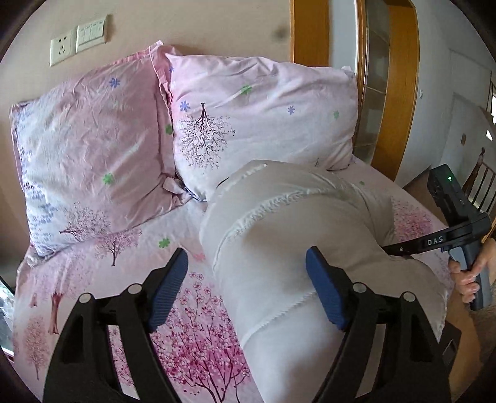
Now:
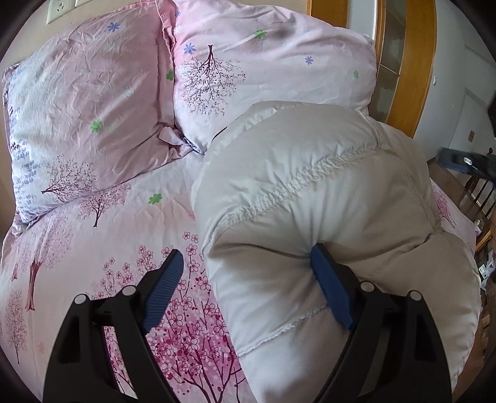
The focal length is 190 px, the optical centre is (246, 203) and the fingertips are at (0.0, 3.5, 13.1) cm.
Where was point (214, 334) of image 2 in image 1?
[218, 348]
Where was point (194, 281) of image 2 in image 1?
[201, 310]
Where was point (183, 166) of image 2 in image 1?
[186, 212]
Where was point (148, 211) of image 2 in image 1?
[159, 254]
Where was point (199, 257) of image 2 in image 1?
[203, 292]
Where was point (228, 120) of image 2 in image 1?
[222, 172]
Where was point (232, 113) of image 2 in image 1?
[225, 165]
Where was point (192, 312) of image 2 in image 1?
[200, 333]
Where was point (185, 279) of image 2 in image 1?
[193, 308]
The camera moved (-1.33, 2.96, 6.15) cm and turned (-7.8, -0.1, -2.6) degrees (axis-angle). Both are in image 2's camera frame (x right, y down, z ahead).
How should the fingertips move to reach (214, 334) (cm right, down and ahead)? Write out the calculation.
Same point in image 1: (218, 348)
Lens distortion: too large to triangulate
Depth ≈ 15.0 cm
Right of the camera ≈ -3.1 cm
Down from the camera ≈ 12.5 cm
From the fingertips = (right, down, depth) - fingertips = (-3.1, 12.5, 15.0) - (0.0, 3.5, 13.1) = (-3.1, 9.0, 1.9) cm
Is that point where the fingertips would close? no
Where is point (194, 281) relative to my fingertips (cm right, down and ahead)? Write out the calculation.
Same point in image 1: (201, 310)
Lens distortion: too large to triangulate
Depth ≈ 18.9 cm
Right of the camera ≈ -5.6 cm
Down from the camera ≈ 8.4 cm
From the fingertips = (right, down, depth) - fingertips = (-5.6, 8.4, 18.9) - (0.0, 3.5, 13.1) = (-5.6, 4.9, 5.8) cm
Is that point where the fingertips would close? no
